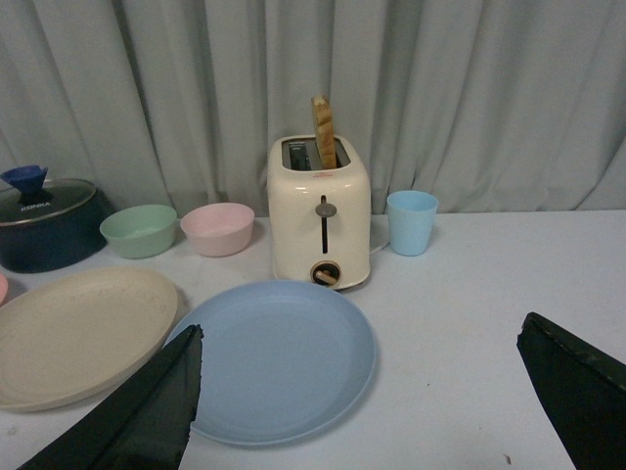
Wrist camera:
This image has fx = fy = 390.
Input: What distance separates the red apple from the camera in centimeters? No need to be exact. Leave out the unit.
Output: no red apple in view
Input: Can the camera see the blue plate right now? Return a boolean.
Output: true
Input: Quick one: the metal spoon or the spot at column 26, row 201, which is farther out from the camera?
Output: no metal spoon in this image
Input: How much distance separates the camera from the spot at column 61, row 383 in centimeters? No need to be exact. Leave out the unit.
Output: 40
